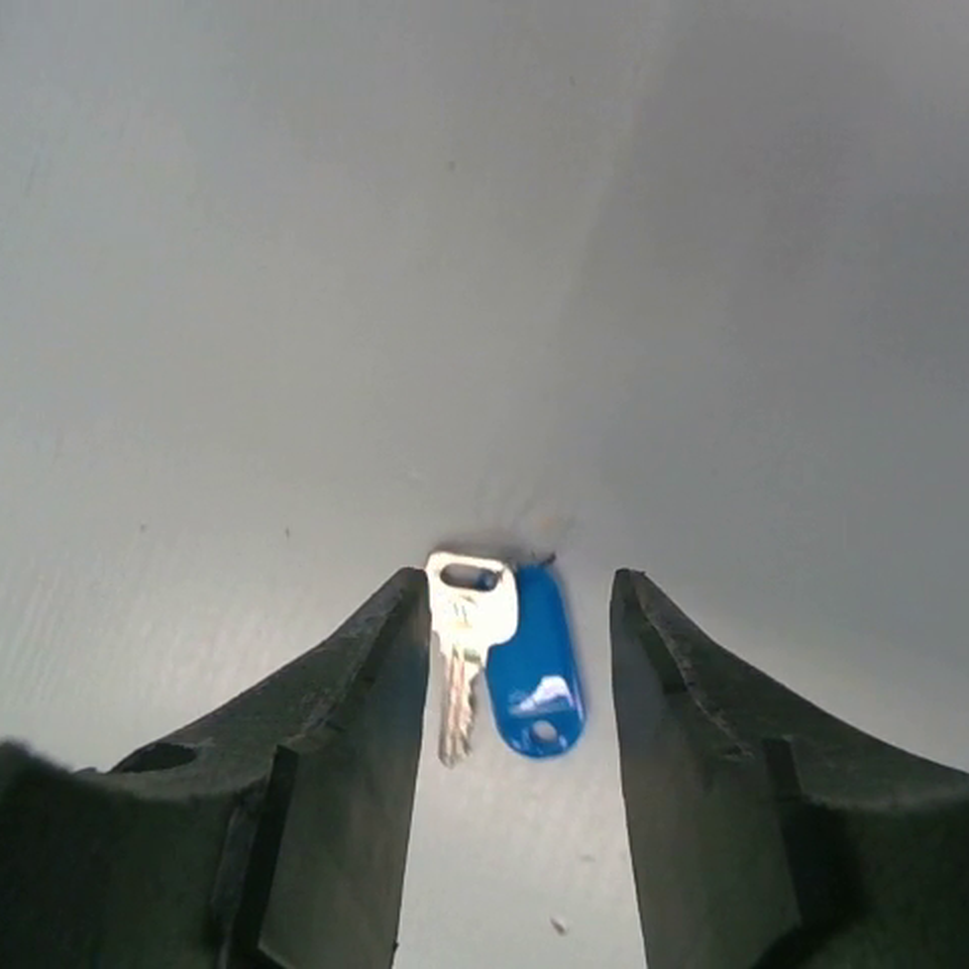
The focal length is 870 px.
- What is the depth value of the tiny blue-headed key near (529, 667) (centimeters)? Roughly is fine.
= 21
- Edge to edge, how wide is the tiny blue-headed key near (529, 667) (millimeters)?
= 21
